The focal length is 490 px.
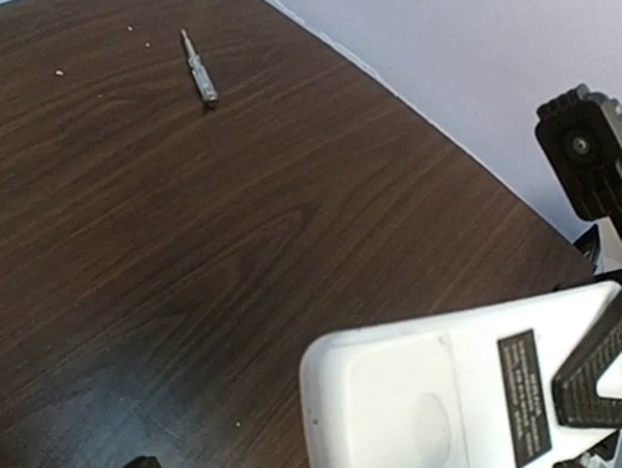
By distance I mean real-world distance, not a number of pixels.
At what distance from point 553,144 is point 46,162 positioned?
0.355 m

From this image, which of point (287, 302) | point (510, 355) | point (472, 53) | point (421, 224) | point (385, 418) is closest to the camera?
point (385, 418)

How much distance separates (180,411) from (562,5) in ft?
1.789

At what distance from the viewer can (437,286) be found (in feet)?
1.379

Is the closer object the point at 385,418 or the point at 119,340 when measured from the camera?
the point at 385,418

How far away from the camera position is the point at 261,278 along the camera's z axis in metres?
0.363

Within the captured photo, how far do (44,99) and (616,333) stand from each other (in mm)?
452

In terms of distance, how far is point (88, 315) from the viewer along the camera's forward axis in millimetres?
298

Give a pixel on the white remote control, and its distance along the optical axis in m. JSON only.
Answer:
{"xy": [427, 434], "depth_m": 0.103}

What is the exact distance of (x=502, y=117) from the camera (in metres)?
0.577

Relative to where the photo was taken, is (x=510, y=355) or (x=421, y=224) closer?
(x=510, y=355)

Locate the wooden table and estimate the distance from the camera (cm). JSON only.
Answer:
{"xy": [44, 250], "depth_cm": 31.2}

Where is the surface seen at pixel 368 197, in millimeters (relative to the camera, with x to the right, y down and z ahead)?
(53, -34, 457)

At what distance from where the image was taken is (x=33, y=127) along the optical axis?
0.370m

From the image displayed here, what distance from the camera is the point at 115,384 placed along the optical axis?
0.912 ft

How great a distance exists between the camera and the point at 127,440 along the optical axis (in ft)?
0.853

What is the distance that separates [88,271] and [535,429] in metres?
0.292

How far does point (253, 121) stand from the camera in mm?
467

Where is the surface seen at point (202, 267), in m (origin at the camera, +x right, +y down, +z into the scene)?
(-0.079, 0.024, 0.351)
